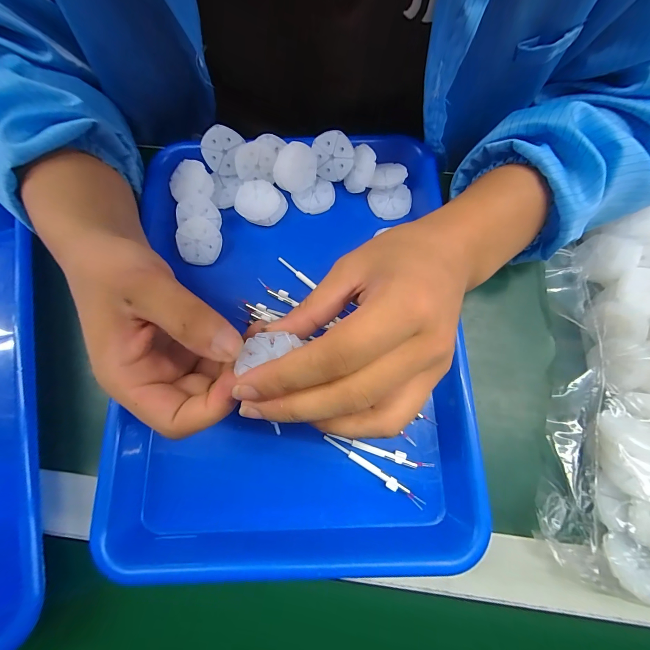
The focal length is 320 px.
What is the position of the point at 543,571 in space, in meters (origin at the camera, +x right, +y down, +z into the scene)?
(0.147, 0.166, 0.215)

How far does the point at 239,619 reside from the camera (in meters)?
0.469

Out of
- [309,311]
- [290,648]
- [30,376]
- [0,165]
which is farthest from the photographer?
[290,648]

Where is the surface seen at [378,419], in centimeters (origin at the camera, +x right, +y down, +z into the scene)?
(2.7, 4.7, 16.0)

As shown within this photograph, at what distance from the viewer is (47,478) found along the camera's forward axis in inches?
8.65

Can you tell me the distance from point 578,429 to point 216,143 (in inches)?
14.20

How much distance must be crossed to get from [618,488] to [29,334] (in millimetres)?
419

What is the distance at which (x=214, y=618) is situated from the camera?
18.54 inches

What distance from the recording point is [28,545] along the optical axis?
0.639 feet

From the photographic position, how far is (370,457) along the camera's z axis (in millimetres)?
229

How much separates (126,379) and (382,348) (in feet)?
0.437

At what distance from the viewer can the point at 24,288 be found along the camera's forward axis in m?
0.246

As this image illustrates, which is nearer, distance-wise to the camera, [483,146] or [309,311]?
[309,311]

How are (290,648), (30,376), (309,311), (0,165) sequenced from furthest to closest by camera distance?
1. (290,648)
2. (30,376)
3. (0,165)
4. (309,311)

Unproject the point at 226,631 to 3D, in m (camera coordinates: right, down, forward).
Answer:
(-0.143, 0.443, 0.461)

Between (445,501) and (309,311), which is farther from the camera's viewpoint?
(445,501)

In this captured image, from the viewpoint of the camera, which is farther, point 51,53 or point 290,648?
point 290,648

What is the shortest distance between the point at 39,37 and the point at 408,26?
25.8 cm

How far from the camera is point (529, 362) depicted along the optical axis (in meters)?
0.256

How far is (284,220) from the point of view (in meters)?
0.286

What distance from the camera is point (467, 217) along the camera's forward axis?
19.7cm

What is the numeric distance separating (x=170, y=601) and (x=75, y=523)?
0.380 metres

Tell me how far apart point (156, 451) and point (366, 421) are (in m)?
0.168
